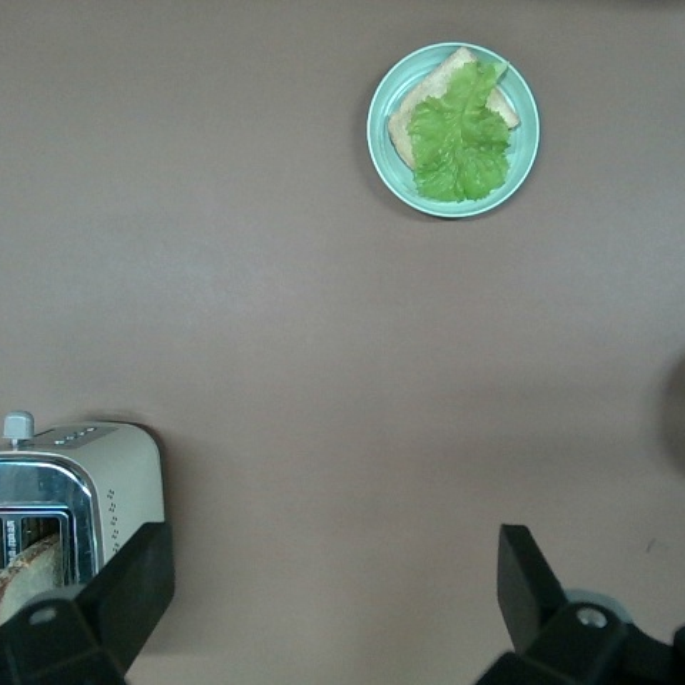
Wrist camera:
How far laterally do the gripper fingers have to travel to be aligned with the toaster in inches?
10 in to the left
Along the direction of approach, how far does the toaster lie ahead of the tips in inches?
13 in
